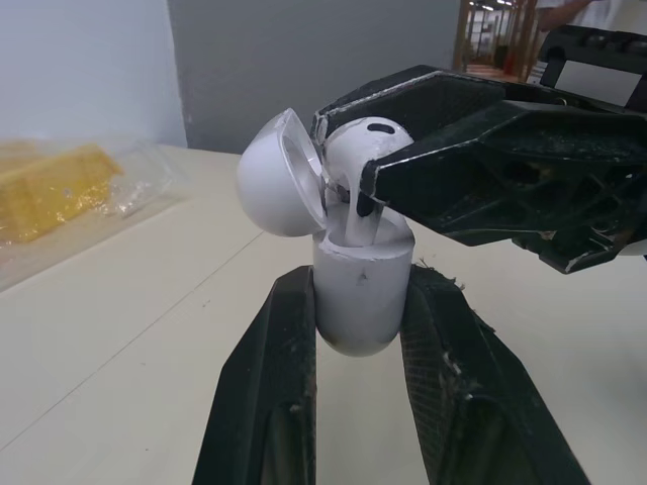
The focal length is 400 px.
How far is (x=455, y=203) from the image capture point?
0.231 feet

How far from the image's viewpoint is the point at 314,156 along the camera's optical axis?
0.268 feet

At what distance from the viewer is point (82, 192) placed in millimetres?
455

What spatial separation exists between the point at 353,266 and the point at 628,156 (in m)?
0.056

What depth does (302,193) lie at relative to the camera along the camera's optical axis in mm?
71

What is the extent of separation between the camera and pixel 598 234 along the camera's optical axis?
0.095 metres

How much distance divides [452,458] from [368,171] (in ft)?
0.161

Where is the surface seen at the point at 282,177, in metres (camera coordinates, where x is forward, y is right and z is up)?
(0.069, -0.007, 0.011)

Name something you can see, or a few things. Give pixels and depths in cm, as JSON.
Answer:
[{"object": "white earbud case", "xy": [361, 283], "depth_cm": 7.6}]

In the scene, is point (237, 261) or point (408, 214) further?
point (237, 261)

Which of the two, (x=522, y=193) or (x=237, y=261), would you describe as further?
(x=237, y=261)

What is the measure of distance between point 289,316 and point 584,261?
81mm

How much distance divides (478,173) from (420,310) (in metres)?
0.027

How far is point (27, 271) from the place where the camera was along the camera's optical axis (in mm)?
358

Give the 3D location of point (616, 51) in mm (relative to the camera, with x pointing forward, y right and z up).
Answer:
(105, 78, 52)

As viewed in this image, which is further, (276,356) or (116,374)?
(116,374)

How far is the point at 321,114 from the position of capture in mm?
88

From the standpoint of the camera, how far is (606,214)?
3.19 inches
